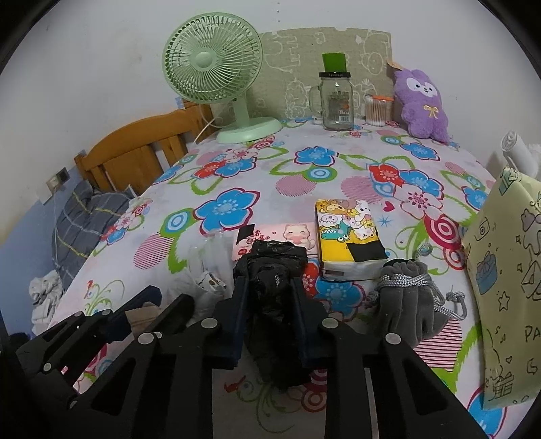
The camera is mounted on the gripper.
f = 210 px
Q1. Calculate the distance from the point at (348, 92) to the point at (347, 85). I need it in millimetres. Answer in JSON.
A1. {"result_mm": 15}

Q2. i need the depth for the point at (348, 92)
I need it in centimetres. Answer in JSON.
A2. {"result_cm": 35.5}

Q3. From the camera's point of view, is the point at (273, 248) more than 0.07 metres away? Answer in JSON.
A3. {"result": true}

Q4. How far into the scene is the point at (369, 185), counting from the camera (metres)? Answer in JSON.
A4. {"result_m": 0.242}

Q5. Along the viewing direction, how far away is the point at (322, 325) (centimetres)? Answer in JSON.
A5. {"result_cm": 7.6}

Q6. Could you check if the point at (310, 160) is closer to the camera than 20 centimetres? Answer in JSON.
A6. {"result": false}

